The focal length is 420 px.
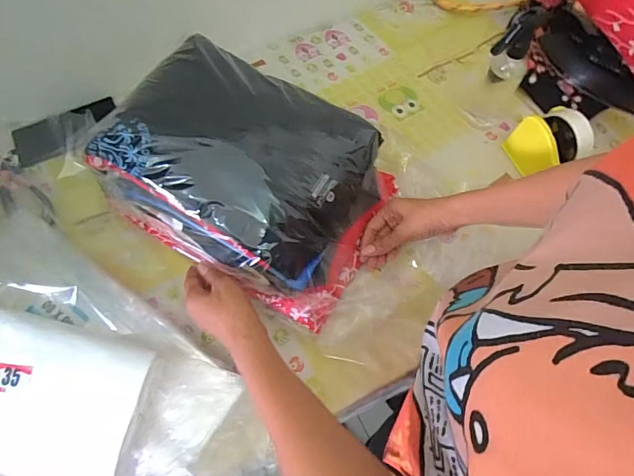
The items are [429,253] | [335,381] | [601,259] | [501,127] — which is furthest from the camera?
[501,127]

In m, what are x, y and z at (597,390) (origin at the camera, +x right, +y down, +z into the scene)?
(0.107, 0.058, 0.160)

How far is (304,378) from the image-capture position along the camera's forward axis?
53.2cm

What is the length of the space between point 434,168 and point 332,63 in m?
0.28

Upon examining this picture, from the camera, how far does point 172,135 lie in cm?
47.7

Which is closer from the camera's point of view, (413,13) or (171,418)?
(171,418)

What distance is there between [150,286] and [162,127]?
0.732 feet

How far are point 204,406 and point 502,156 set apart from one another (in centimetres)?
56.3

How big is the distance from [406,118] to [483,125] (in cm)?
12.8

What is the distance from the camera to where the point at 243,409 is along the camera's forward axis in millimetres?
490

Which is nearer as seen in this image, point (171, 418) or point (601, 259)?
point (601, 259)

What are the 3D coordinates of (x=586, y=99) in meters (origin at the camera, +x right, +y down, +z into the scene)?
(0.453, -0.232, 0.708)

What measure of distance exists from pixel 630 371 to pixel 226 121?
0.45m

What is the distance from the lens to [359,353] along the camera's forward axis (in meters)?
0.54

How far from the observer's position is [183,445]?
427mm

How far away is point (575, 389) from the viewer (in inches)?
6.57

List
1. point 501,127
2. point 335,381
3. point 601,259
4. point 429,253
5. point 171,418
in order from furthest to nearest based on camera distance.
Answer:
point 501,127 → point 429,253 → point 335,381 → point 171,418 → point 601,259

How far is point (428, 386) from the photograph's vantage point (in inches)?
14.34

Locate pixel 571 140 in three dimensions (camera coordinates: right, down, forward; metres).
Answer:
(0.357, -0.137, 0.591)

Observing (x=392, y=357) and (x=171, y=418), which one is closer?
(x=171, y=418)

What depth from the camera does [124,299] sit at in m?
0.55

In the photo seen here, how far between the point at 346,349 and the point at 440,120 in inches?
16.40

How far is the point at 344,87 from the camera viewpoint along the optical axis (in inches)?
28.90
